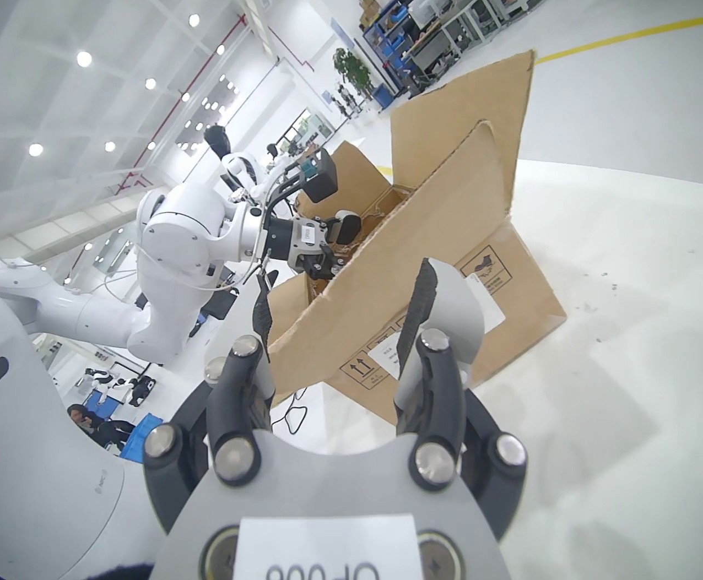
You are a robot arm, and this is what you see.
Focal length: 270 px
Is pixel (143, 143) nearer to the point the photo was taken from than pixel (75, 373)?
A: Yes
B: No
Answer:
B
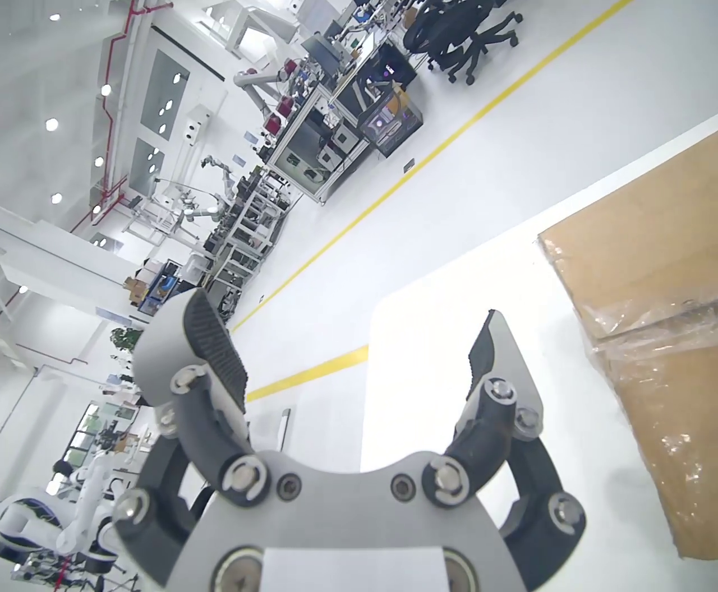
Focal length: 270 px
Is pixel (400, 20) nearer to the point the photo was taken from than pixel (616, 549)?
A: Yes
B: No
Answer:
B
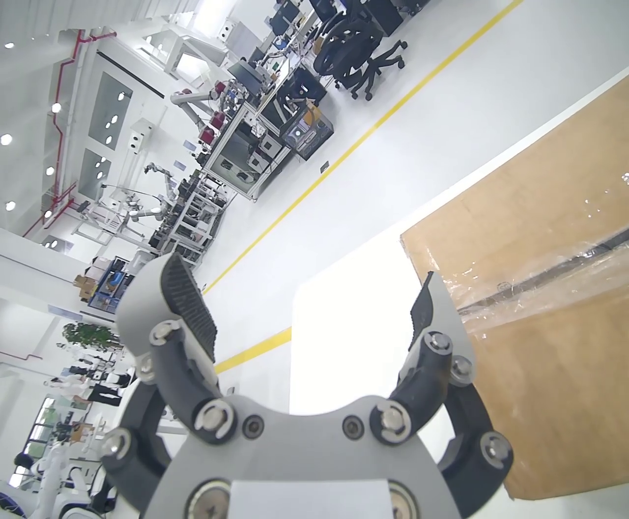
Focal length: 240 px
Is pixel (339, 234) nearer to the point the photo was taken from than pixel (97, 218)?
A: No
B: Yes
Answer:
B
